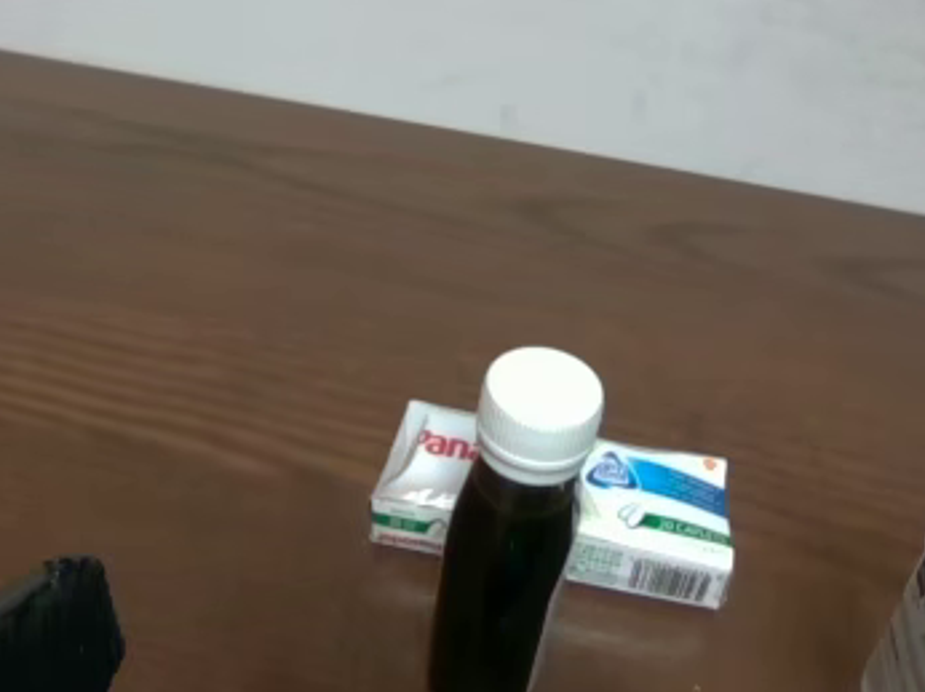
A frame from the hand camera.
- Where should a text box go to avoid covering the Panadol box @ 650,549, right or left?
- Left.
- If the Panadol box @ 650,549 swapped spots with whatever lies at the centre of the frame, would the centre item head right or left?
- Right.
